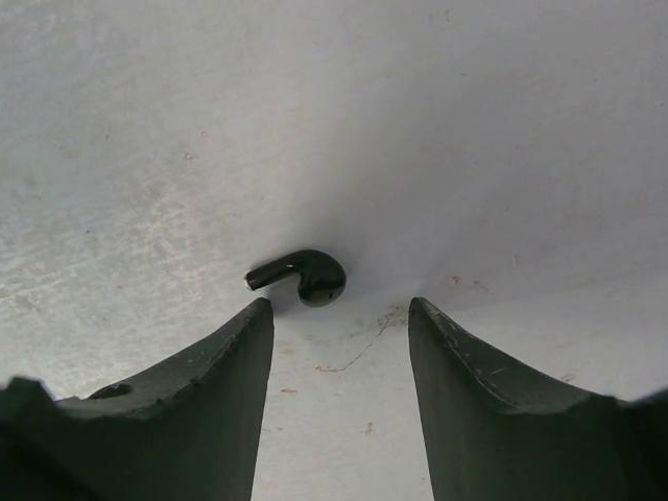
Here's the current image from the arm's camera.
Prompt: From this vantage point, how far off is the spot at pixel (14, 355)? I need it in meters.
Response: 0.166 m

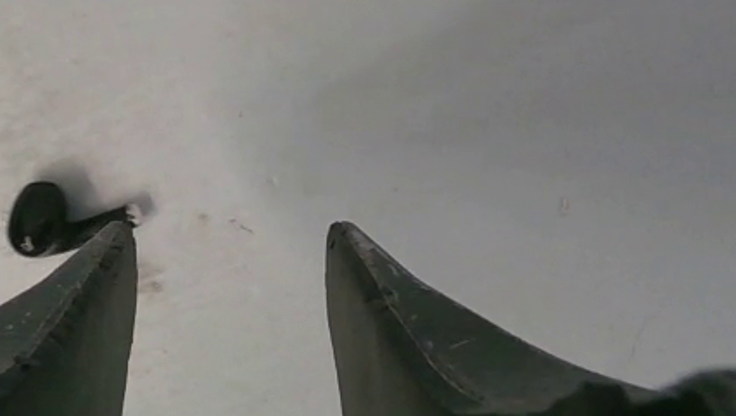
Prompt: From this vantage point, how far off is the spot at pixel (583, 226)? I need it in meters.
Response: 0.180 m

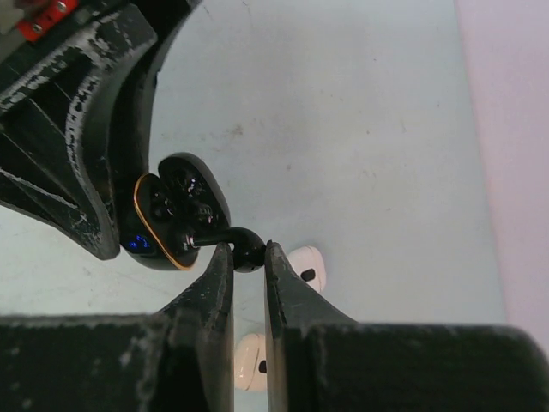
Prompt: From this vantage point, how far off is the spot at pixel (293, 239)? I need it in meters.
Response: 0.410 m

